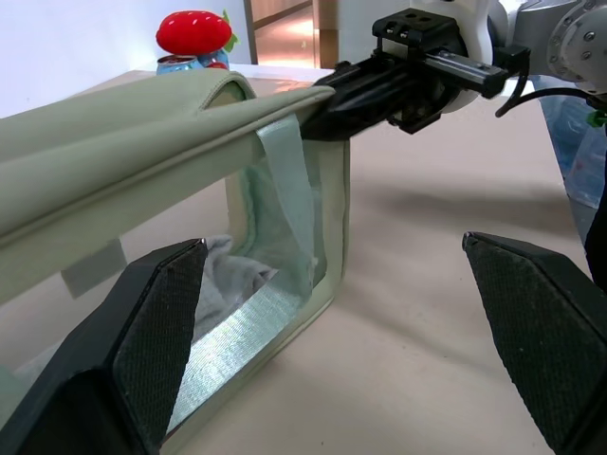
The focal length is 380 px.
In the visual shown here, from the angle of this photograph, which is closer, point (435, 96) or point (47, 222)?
point (47, 222)

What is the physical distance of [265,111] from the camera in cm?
15.0

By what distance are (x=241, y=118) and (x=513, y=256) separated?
10.3cm

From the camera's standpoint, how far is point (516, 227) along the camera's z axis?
0.317 m

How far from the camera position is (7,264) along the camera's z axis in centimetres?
10.1

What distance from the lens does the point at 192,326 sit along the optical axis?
0.089 m

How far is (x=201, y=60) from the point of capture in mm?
519

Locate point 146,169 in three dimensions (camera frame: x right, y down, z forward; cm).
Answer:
(-5.1, -1.9, 11.9)

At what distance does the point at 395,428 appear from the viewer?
0.635ft

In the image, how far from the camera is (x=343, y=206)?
0.243 m

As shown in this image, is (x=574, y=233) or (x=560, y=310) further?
(x=574, y=233)

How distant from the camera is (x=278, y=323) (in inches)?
7.89

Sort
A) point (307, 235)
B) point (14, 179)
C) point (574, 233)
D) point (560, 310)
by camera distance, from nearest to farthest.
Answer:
1. point (560, 310)
2. point (14, 179)
3. point (307, 235)
4. point (574, 233)

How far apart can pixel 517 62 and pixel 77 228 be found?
0.776ft

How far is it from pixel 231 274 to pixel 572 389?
0.212m

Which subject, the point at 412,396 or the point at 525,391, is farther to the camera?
the point at 412,396

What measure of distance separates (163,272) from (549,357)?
0.076 m

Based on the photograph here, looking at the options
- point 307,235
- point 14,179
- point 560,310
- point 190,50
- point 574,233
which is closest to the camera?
point 560,310

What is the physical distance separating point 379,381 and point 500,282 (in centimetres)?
15.0

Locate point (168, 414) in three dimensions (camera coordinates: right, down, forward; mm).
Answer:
(-26, 36, 72)

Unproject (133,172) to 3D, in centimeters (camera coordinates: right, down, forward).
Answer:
(-5.4, -1.7, 11.7)

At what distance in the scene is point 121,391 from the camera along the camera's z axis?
58 millimetres
